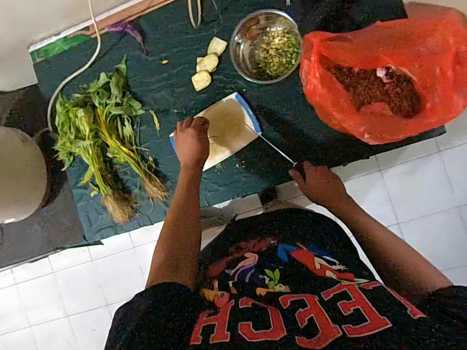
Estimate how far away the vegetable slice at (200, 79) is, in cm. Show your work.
Opposite edges: (192, 84), (210, 75)
Physical size ≈ 5.7 cm
Size in pixels = √((210 − 192)² + (84 − 75)²) = 20 px
Focal length ≈ 250 px
Distance = focal length × physical size ÷ size in pixels = 250 × 5.7 ÷ 20 = 71.2 cm
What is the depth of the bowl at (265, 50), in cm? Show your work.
Opposite edges: (265, 9), (265, 84)
Physical size ≈ 19.5 cm
Size in pixels = 84 − 9 = 75 px
Distance = focal length × physical size ÷ size in pixels = 250 × 19.5 ÷ 75 = 65.0 cm
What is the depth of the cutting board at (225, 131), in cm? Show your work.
Opposite edges: (203, 167), (262, 131)
Physical size ≈ 19.3 cm
Size in pixels = √((262 − 203)² + (167 − 131)²) = 69 px
Distance = focal length × physical size ÷ size in pixels = 250 × 19.3 ÷ 69 = 69.9 cm
